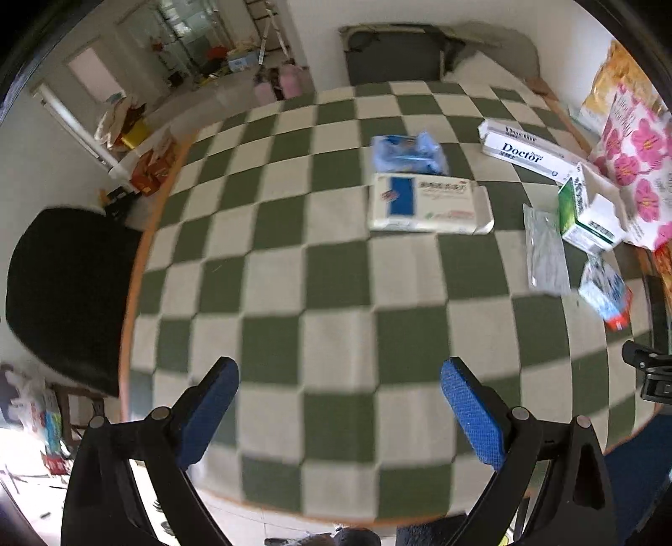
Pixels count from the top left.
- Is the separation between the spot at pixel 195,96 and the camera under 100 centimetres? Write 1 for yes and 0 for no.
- 0
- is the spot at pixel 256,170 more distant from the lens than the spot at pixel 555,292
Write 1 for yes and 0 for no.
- 1
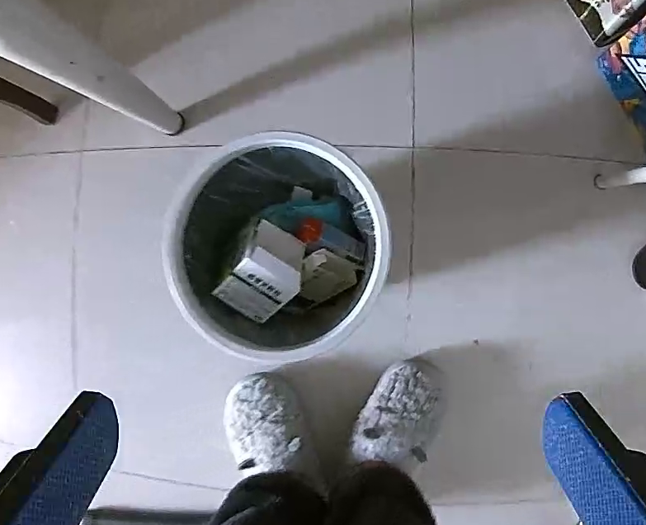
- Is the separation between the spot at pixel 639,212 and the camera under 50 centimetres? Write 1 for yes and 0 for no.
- 0
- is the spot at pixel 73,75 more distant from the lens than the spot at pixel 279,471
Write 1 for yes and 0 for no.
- 0
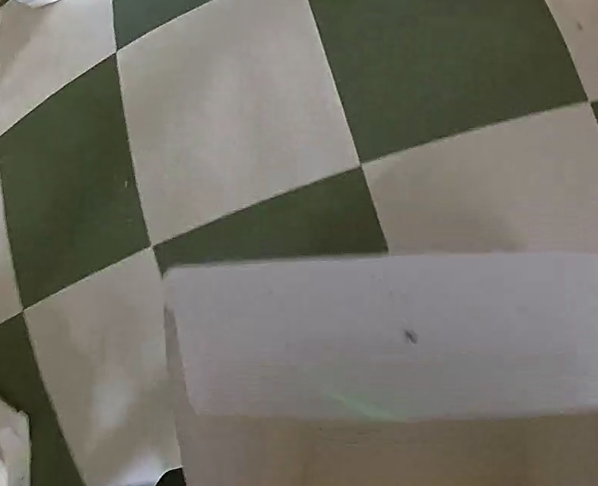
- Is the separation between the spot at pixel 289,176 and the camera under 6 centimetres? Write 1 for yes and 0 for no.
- 0
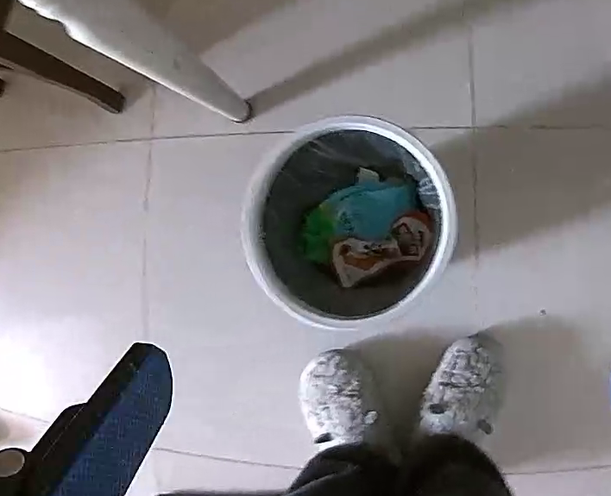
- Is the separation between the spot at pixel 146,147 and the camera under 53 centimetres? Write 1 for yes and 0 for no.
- 0
